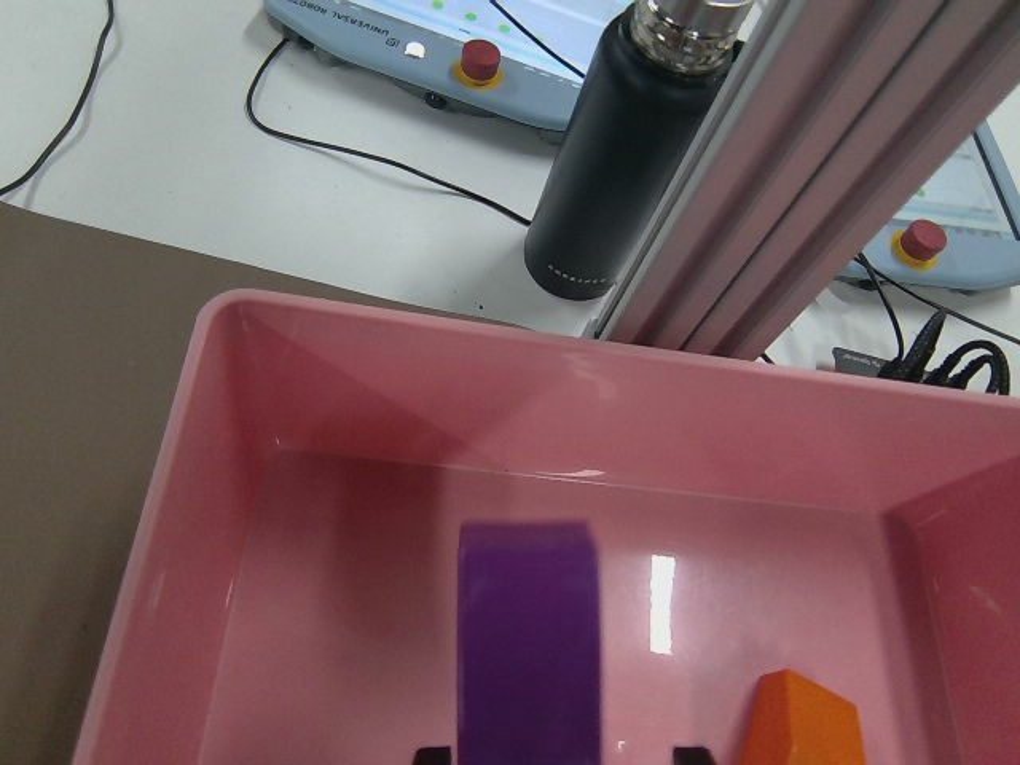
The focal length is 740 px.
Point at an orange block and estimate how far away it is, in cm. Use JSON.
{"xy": [802, 724], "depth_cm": 27.1}
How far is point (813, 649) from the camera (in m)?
0.32
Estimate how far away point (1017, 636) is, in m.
0.29
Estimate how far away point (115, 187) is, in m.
0.49
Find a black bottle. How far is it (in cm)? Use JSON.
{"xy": [660, 64], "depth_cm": 35.8}
